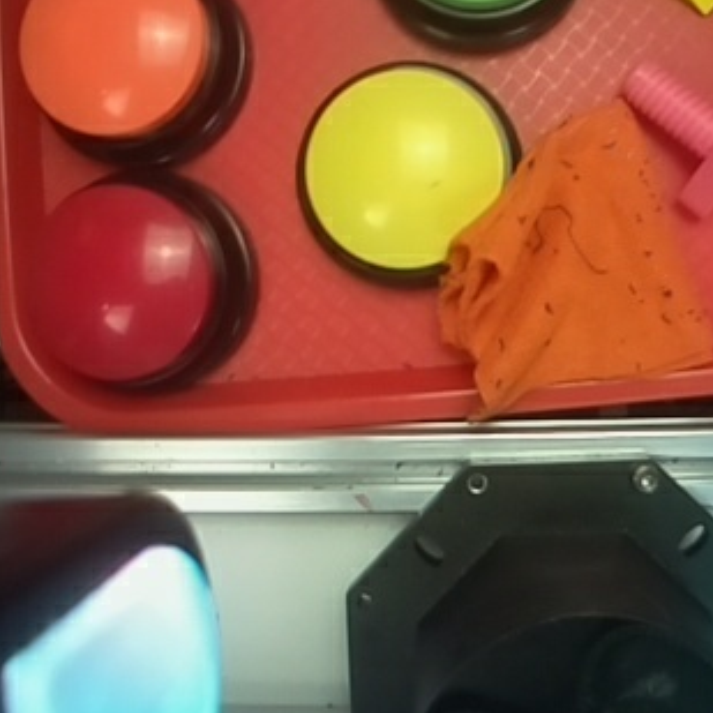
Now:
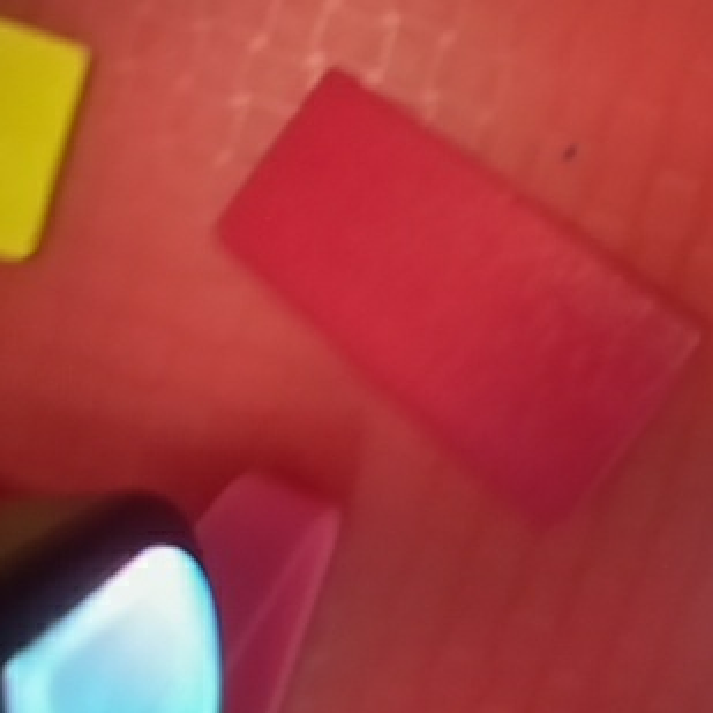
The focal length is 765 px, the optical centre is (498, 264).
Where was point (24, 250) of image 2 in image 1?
[706, 11]
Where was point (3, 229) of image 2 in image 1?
[704, 1]
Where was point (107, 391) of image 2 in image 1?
[711, 66]
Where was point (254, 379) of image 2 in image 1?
out of view
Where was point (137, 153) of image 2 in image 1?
out of view
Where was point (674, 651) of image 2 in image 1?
out of view
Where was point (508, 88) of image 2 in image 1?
out of view
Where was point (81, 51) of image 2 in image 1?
out of view
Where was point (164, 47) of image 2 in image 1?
out of view
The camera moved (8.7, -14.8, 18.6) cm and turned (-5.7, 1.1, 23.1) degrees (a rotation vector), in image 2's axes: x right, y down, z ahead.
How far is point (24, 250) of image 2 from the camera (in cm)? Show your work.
Match in image 1: (706, 11)
Lens distortion: too large to triangulate
Estimated depth ≈ 9.6 cm
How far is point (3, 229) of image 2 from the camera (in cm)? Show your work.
Match in image 1: (704, 1)
Lens distortion: too large to triangulate
Estimated depth ≈ 9.4 cm
